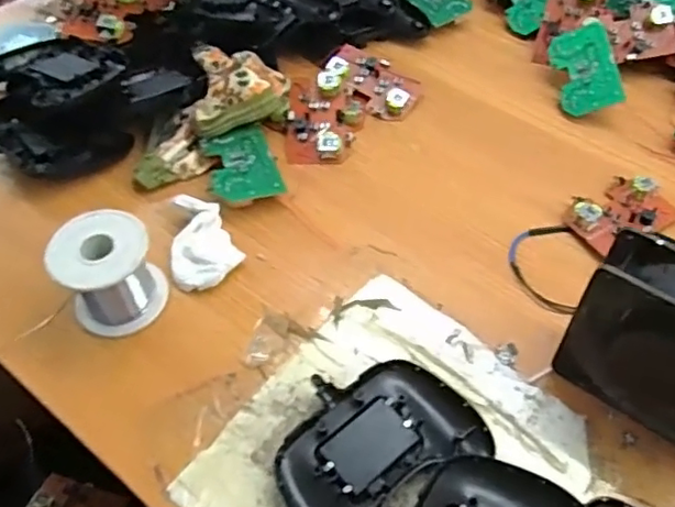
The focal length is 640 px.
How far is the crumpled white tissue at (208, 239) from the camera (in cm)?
47.6
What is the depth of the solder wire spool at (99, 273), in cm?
43.4
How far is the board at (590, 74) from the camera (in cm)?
60.8
